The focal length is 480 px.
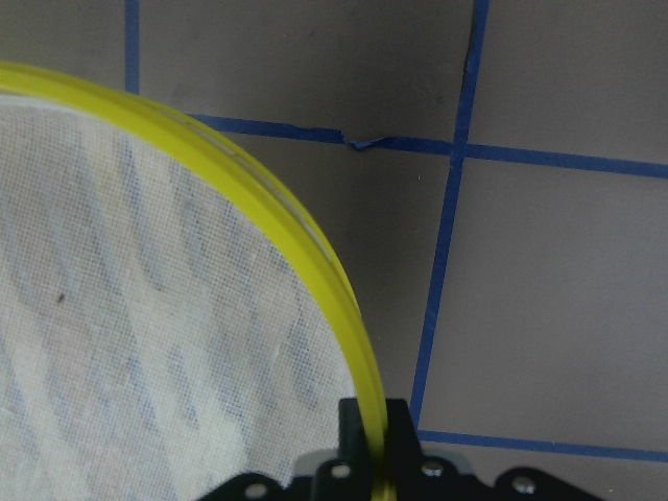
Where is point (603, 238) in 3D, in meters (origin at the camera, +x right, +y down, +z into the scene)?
(0.200, -0.007, 0.365)

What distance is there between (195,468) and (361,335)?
102mm

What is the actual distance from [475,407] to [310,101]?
27.9 centimetres

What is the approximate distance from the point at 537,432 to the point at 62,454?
360mm

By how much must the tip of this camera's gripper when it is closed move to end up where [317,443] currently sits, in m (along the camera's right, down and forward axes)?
(-0.019, 0.014, 0.023)

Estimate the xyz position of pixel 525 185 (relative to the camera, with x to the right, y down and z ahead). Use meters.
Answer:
(0.137, -0.046, 0.356)

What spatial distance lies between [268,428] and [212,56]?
26.1 cm

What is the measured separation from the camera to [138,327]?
0.180 meters

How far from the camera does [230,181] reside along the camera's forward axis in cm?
12.0

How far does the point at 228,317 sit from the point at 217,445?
0.052m

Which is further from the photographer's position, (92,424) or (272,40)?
(272,40)

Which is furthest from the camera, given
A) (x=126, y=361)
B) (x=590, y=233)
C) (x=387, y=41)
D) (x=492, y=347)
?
(x=492, y=347)

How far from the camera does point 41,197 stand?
6.37 inches

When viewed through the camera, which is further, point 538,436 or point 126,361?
point 538,436

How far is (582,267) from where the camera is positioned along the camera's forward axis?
37.1 cm

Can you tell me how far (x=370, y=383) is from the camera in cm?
13.8

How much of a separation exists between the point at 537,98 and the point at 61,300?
0.318 metres

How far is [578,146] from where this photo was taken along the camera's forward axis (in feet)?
1.145

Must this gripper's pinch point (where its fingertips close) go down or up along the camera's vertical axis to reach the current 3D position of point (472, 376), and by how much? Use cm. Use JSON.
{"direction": "down", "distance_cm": 4.6}

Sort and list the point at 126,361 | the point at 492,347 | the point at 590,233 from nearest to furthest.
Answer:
the point at 126,361, the point at 590,233, the point at 492,347

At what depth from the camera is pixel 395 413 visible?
14.5cm

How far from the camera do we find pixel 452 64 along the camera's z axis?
1.103 feet

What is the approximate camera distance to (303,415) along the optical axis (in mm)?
183

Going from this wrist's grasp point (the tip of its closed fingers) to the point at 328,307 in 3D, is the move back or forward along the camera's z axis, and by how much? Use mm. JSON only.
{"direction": "back", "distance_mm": 29}

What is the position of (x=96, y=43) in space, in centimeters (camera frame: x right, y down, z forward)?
(-17.1, -14.3, 33.7)

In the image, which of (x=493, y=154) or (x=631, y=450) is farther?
(x=631, y=450)

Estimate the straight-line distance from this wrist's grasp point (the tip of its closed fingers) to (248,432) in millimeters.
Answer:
54
